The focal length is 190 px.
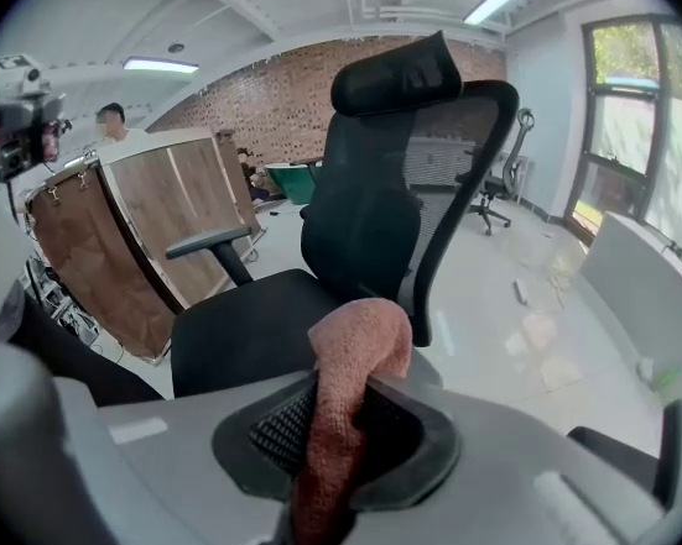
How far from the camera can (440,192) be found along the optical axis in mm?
299

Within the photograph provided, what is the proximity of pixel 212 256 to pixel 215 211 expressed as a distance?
0.286 meters

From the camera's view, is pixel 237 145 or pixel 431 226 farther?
pixel 237 145

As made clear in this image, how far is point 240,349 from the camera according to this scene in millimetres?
370

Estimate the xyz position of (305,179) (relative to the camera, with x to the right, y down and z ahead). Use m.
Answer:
(-0.516, -1.340, 2.509)

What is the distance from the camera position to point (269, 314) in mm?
457

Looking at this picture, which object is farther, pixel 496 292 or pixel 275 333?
pixel 496 292

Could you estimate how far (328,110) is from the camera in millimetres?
2327

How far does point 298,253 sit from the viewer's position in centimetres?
156.9

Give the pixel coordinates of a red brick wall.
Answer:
(272, 104)

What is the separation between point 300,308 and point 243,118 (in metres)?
3.674

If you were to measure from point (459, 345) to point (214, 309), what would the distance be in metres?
0.982

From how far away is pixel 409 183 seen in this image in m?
0.338

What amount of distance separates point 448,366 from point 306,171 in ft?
8.842

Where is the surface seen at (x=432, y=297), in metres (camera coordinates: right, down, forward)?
(0.529, 0.141, 1.004)

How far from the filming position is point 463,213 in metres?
0.260

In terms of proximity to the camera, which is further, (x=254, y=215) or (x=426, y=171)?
(x=254, y=215)

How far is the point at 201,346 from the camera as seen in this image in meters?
0.365
